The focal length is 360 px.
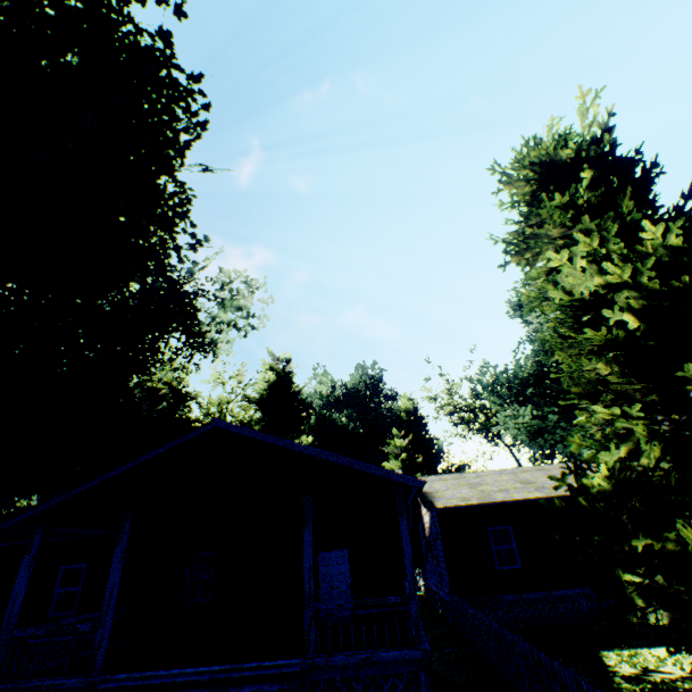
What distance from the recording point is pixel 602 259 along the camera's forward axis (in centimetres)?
715

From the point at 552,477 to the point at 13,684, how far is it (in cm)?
1281

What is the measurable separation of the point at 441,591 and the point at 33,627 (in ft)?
52.0

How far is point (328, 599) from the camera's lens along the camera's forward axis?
12824mm

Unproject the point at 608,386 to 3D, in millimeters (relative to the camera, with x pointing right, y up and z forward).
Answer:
(5353, -843, 7319)

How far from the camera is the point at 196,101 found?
53.1 feet

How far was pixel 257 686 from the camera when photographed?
7.71m

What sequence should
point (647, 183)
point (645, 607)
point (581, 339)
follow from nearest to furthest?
point (645, 607), point (581, 339), point (647, 183)

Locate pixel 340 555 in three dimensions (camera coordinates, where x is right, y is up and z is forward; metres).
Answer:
(-0.20, -7.73, 13.45)

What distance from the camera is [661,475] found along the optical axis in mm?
6536

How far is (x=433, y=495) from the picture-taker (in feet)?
56.5

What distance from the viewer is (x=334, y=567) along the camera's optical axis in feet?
43.5

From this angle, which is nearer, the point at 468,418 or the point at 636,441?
the point at 636,441

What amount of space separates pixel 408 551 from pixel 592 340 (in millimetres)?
6449

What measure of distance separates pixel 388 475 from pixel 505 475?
44.5 feet

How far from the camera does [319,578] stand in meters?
13.1

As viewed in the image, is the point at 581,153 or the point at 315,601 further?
the point at 315,601

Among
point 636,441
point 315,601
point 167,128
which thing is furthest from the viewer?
point 167,128

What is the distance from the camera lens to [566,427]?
110 feet

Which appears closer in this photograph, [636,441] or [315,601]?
[636,441]

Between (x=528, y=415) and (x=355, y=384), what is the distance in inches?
1342

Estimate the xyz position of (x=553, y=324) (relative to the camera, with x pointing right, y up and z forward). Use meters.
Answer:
(4.91, 0.50, 8.48)

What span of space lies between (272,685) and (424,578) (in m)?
21.7
